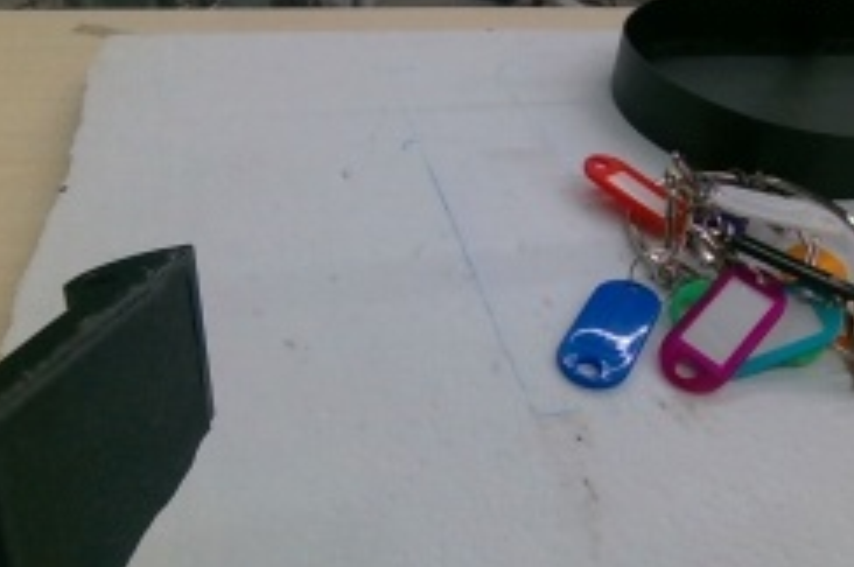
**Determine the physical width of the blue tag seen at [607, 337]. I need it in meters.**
0.020m

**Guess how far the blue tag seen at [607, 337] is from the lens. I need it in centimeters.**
22.7cm

